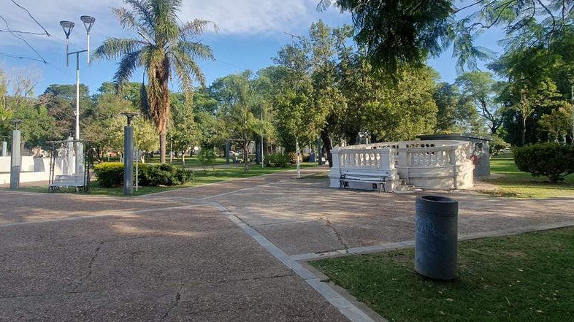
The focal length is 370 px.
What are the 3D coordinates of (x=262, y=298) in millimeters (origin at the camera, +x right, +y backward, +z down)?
(-263, -4108, 1439)

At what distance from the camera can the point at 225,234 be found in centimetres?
721

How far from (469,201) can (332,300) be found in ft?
27.0

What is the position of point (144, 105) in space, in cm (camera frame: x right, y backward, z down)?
(-760, -1965, -300)

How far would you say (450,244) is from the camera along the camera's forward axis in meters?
4.44

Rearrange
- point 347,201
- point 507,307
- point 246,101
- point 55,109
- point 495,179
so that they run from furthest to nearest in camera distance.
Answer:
point 55,109
point 246,101
point 495,179
point 347,201
point 507,307

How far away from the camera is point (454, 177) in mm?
13466

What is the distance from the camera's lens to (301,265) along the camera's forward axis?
5.25 metres

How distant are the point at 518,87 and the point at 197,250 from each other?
5.77m

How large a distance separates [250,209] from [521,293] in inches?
275

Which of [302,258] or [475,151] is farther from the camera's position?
[475,151]

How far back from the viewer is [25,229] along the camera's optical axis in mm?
7784

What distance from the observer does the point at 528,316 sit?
12.0 ft

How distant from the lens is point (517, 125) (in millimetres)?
53479

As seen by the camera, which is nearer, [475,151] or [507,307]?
[507,307]

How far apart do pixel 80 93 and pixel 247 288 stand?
6709 centimetres

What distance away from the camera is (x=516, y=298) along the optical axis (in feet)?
13.3

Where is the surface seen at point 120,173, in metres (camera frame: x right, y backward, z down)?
(-7.70, -17.19, 0.53)

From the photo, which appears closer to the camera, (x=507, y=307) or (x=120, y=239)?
(x=507, y=307)

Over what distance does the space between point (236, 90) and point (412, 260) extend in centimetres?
4213

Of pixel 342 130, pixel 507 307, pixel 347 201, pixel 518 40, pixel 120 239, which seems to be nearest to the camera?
pixel 507 307

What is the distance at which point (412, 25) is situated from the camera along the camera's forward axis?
430 cm

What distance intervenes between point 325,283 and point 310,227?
317 cm
